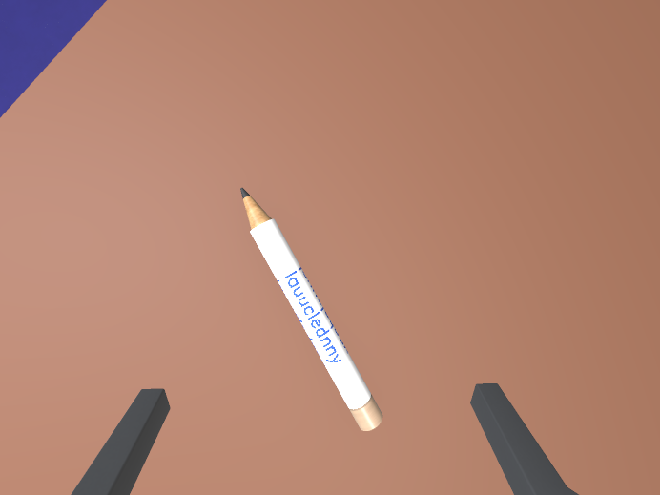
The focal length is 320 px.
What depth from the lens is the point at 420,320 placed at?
188mm

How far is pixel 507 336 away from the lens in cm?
19.2

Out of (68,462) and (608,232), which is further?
(608,232)

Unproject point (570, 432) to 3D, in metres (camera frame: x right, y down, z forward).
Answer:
(0.148, 0.113, 0.197)

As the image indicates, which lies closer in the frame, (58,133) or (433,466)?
(58,133)

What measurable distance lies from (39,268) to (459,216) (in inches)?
9.25

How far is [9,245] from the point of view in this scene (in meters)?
0.17

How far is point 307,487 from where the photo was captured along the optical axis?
185 millimetres

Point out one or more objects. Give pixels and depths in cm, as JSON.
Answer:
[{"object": "marker", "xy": [312, 316], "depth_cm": 16.8}]

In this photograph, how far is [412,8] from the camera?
18.2 centimetres

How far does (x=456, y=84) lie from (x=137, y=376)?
0.25m

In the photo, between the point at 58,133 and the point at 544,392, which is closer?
the point at 58,133

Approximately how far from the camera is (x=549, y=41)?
0.19 metres

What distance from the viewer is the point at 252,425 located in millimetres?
182

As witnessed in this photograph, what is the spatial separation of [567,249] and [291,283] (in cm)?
16.8

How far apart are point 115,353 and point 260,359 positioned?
0.258 feet

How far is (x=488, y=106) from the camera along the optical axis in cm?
18.7

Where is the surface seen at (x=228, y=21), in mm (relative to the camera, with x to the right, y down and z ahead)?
(-56, -126, 175)
